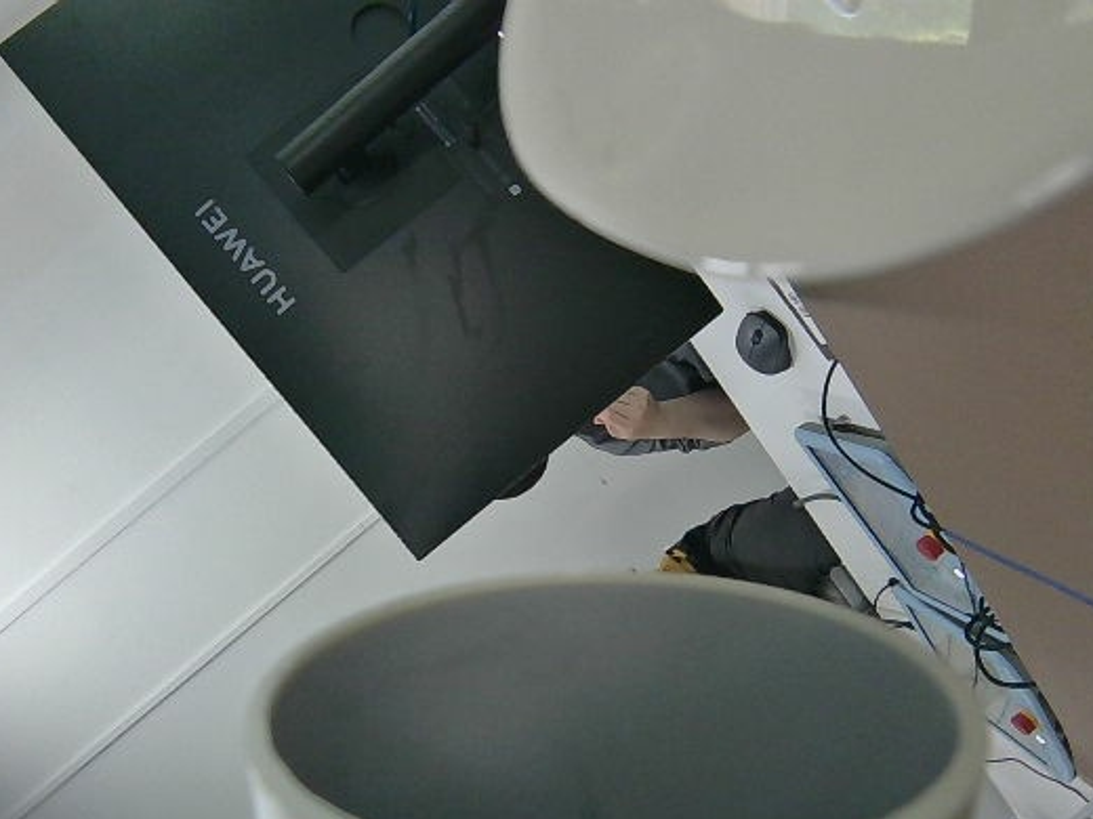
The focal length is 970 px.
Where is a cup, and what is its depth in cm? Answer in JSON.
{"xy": [553, 792], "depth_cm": 14.9}
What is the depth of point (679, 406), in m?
1.644
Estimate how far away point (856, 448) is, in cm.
108.0
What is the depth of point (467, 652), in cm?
14.5
